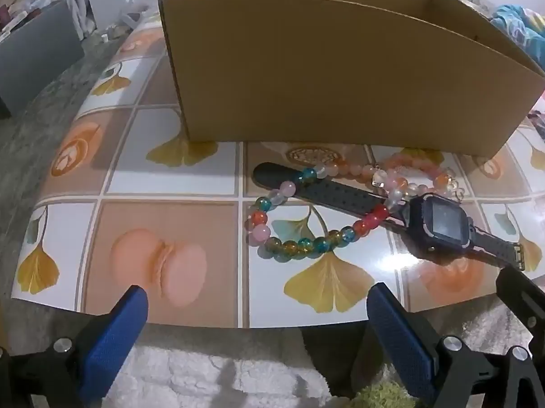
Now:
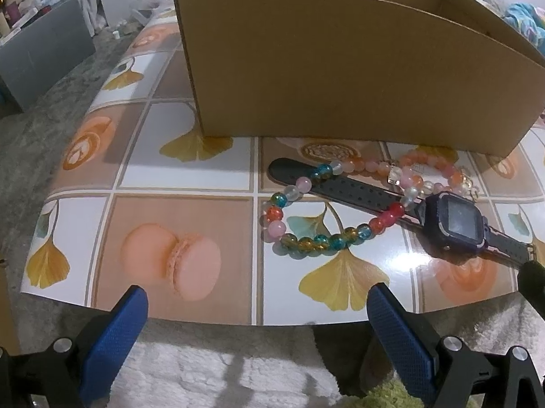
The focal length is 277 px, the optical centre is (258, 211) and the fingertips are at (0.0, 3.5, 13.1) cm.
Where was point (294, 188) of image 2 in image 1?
[279, 192]
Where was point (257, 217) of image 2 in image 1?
[242, 221]
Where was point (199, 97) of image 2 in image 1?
[184, 103]
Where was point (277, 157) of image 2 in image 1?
[262, 161]
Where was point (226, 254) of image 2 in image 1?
[212, 259]
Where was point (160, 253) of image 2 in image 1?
[147, 259]
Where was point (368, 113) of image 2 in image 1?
[352, 117]
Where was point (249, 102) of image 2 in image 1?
[234, 108]
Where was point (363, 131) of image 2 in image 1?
[349, 136]
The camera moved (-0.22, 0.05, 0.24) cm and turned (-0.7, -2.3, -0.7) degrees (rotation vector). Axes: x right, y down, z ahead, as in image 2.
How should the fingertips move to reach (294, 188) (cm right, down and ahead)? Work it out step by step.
In image 1: (279, 192)
Lens distortion: small
With the camera's turn undone = (279, 192) rotated by (0.7, 2.3, 0.7) degrees = (291, 189)
Parallax in x = 291 − 294 = -3 px, too small to triangulate
Depth by eye ≈ 16.9 cm
Right of the camera = (x − centre x) × depth / focal length = (294 − 258) × 16.9 / 277 = 2.2 cm
Down from the camera = (y − centre y) × depth / focal length = (188 − 211) × 16.9 / 277 = -1.4 cm
Offset = (right, down, depth) − fingertips = (2.2, -1.4, 16.9) − (0.0, 3.5, 13.1) = (2.2, -4.9, 3.8) cm
Between the fingers? no
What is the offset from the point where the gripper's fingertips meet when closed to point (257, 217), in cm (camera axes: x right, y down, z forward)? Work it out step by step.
In image 1: (242, 221)
Lens distortion: small
With the camera's turn undone = (242, 221) rotated by (0.7, 2.3, 0.7) degrees = (253, 217)
Parallax in x = 253 − 257 = -4 px, too small to triangulate
Depth by eye ≈ 16.8 cm
Right of the camera = (x − centre x) × depth / focal length = (257 − 258) × 16.8 / 277 = -0.1 cm
Down from the camera = (y − centre y) × depth / focal length = (217 − 211) × 16.8 / 277 = 0.4 cm
Offset = (right, down, depth) − fingertips = (-0.1, 0.4, 16.8) − (0.0, 3.5, 13.1) = (-0.1, -3.1, 3.7) cm
Between the fingers? no
